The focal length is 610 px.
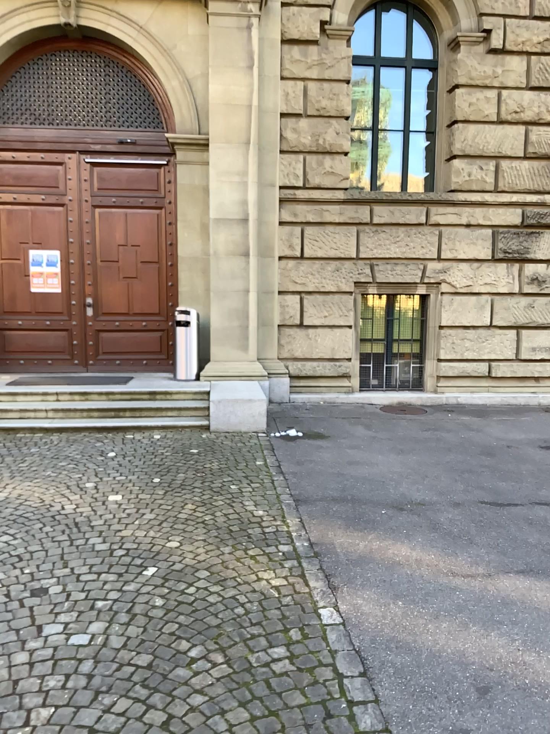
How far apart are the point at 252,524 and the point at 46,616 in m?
1.62

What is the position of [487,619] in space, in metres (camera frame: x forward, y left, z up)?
(3.14, -1.10, -1.34)

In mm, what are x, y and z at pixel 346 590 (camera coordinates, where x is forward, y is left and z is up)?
(3426, -409, -1301)

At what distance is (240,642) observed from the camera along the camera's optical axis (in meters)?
2.93

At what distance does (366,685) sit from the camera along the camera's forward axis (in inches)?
103

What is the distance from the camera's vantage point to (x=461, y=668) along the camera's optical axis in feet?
9.00

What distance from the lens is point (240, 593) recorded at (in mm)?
3398

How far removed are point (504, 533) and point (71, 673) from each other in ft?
9.66

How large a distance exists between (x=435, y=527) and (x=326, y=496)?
3.14 ft

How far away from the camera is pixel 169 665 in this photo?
275 cm

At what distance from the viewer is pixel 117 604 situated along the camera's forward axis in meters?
3.26

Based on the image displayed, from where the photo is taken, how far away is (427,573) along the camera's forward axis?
3.64 meters

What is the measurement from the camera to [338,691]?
2578mm

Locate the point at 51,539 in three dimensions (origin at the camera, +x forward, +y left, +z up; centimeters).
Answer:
(407, 148, -120)

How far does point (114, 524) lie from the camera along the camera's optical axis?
432 cm
